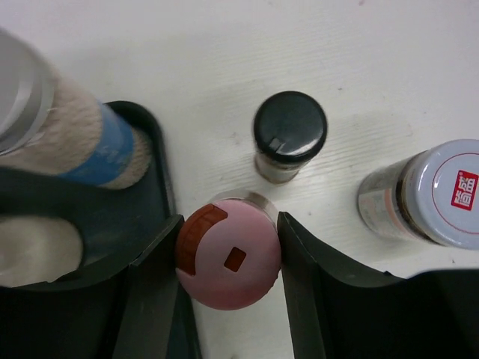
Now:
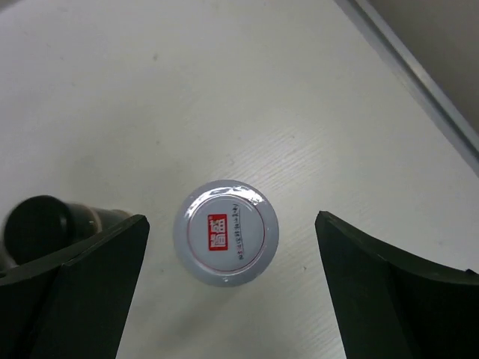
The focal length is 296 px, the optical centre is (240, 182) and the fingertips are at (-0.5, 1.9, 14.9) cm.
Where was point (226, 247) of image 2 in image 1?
[469, 207]
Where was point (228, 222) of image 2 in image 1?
[478, 183]
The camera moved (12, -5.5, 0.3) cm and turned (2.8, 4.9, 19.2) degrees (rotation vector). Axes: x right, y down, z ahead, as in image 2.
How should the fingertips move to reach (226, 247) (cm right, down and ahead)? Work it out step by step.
Match in image 1: (469, 207)
Lens distortion: small
With the camera's turn undone = (469, 207) rotated by (-2.8, -4.9, -19.2) degrees = (429, 151)
Disparity in x = 429 - 226 = 203 px
Pixels from centre = 429 - 240 = 189 px
Depth = (focal length · move right - pixels from centre · move ahead) / disparity = (296 · 12 - 189 · 0.3) / 203 = (3552 - 56.7) / 203 = 3495.3 / 203 = 17.2 cm
Right of the camera = (x - centre x) · depth / focal length = (226 - 240) · 17.2 / 296 = -0.8 cm
Down from the camera = (y - centre y) · depth / focal length = (247 - 182) · 17.2 / 296 = 3.8 cm
From the fingertips = (right, down, depth) - fingertips = (-0.8, 3.8, 17.2) - (-0.5, 1.9, 14.9) = (-0.3, 1.9, 2.3) cm
Is that point where the fingertips would close? no
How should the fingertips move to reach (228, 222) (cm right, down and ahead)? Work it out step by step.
Match in image 1: (478, 183)
Lens distortion: small
With the camera's turn undone = (478, 183) rotated by (-2.8, -4.9, -19.2) degrees = (429, 127)
Disparity in x = 429 - 228 = 201 px
Pixels from centre = 429 - 240 = 189 px
Depth = (focal length · move right - pixels from centre · move ahead) / disparity = (296 · 12 - 189 · 0.3) / 201 = (3552 - 56.7) / 201 = 3495.3 / 201 = 17.4 cm
Right of the camera = (x - centre x) · depth / focal length = (228 - 240) · 17.4 / 296 = -0.7 cm
Down from the camera = (y - centre y) · depth / focal length = (222 - 182) · 17.4 / 296 = 2.4 cm
From the fingertips = (right, down, depth) - fingertips = (-0.7, 2.4, 17.4) - (-0.5, 1.9, 14.9) = (-0.2, 0.5, 2.5) cm
Is that point where the fingertips would close? no
